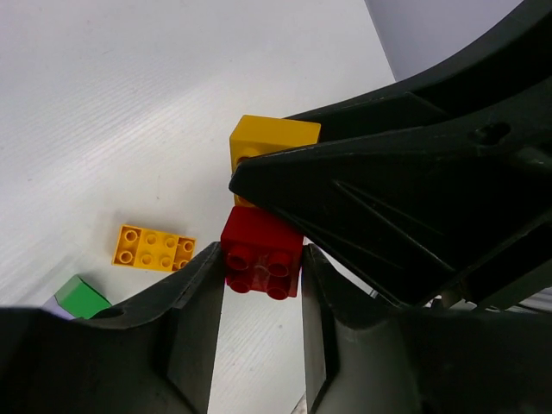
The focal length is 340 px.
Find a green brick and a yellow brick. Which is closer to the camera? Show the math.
Green brick: pixel (78, 297), depth ≈ 22.4 cm
Yellow brick: pixel (148, 249), depth ≈ 26.4 cm
Depths: 22.4 < 26.4
Answer: green brick
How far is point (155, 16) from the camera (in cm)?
28.1
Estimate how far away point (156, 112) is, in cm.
28.4
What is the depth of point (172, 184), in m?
0.294
